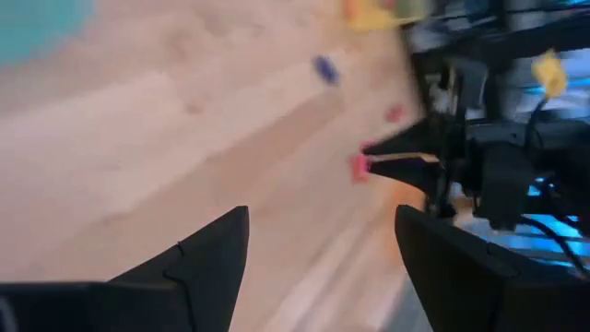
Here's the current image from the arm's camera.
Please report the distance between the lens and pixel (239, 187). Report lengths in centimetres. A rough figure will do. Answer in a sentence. The camera is 32 cm from pixel (239, 187).
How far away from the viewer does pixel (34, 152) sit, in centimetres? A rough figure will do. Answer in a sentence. Its depth is about 20 cm.
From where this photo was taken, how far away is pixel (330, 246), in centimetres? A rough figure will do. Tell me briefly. 43 cm.
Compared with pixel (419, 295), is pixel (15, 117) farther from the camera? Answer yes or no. Yes
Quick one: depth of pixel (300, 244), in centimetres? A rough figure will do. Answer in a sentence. Pixel (300, 244) sits about 39 cm away.
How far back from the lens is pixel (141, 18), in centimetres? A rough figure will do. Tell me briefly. Depth: 26 cm.
